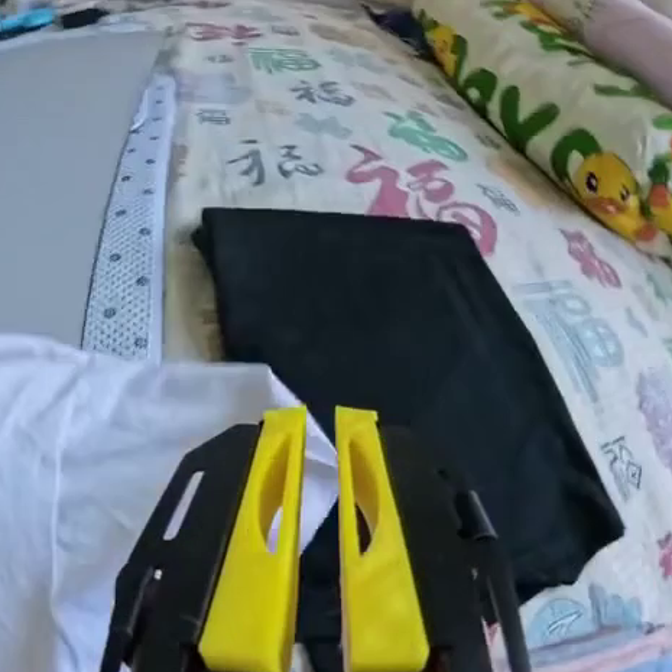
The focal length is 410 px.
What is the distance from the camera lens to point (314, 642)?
309 millimetres

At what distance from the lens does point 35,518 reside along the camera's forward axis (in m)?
0.296

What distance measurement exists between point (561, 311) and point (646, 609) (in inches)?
23.02

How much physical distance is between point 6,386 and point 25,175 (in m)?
0.458

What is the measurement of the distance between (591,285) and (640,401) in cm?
33.5

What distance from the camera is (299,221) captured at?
609 millimetres

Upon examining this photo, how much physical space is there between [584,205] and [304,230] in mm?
1165

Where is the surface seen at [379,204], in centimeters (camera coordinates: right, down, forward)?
(8.4, -25.8, 78.7)

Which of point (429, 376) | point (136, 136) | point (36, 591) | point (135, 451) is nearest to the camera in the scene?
point (36, 591)

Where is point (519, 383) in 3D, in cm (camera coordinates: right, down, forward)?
(27.6, 6.3, 57.6)

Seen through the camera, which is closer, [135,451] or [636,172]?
[135,451]

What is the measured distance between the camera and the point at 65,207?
1.838 ft

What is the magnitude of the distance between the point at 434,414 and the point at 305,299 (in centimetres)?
21.6

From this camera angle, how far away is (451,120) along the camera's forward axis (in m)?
1.331

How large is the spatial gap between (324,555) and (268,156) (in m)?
0.735

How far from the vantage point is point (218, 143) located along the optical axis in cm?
78.7

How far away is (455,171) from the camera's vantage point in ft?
3.428

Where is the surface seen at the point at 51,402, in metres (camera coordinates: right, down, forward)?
(-0.309, 0.059, 0.375)

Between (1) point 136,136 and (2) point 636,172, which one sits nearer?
(1) point 136,136

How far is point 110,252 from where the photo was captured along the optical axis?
0.526 metres

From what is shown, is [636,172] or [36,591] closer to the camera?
[36,591]

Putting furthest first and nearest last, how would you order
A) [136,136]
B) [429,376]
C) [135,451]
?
[136,136]
[429,376]
[135,451]

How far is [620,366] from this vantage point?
0.755 meters
